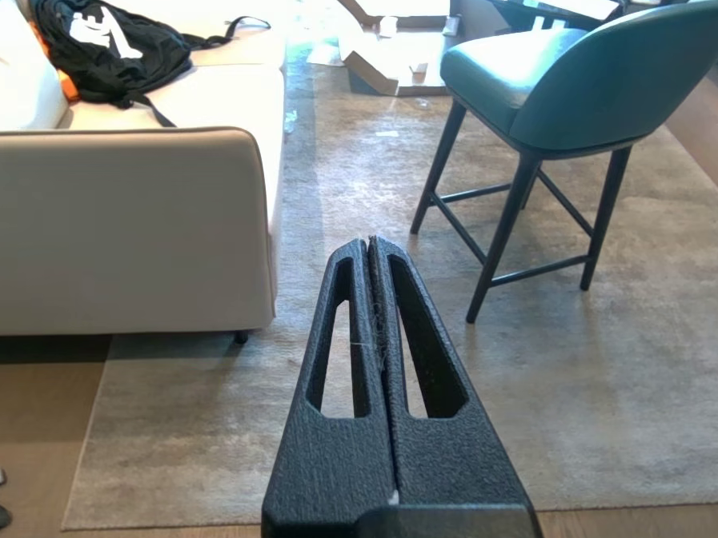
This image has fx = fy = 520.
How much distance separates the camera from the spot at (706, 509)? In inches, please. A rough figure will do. Looks like 45 in.
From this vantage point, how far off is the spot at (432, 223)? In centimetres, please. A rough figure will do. Close to 168 cm.
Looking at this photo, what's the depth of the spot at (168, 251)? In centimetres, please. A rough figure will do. The camera is 98 cm from the spot at (168, 251).
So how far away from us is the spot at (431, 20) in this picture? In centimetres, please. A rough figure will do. Its depth is about 257 cm.
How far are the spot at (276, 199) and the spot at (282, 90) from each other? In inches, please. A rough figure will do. About 17 in.
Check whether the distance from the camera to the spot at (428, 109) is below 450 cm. Yes.
